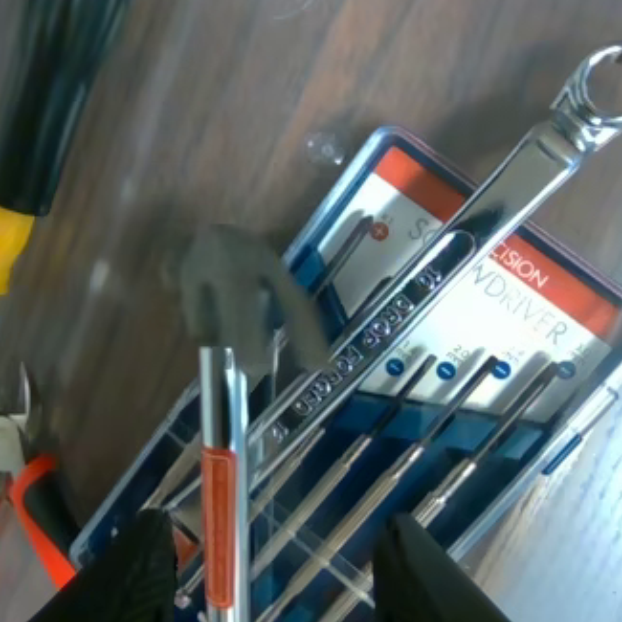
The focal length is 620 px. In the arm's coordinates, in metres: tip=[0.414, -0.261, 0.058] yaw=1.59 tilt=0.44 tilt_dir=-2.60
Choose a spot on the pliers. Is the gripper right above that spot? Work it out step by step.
Pliers: pixel (8, 464)
Going straight down, the gripper lands at: (318, 460)
Offset right in the picture: about -0.085 m
Offset up in the picture: about -0.010 m
Picture right, in the arm's axes = (cos(yaw), sin(yaw)) = (cos(1.59), sin(1.59)) = (-0.019, 1.000)
Picture up, in the arm's axes = (-sin(yaw), cos(yaw)) = (-1.000, -0.019)
Move = offset right * picture right + offset up * picture up = -0.085 * (-0.019, 1.000) + (-0.010) * (-1.000, -0.019) = (0.012, -0.085) m
New position = tip + move = (0.414, -0.261) + (0.012, -0.085) = (0.426, -0.346) m
Distance to move = sqrt(0.012^2 + (-0.085)^2) = 0.086 m
Lined up (within 0.02 m)? 0.086 >= 0.02, so no
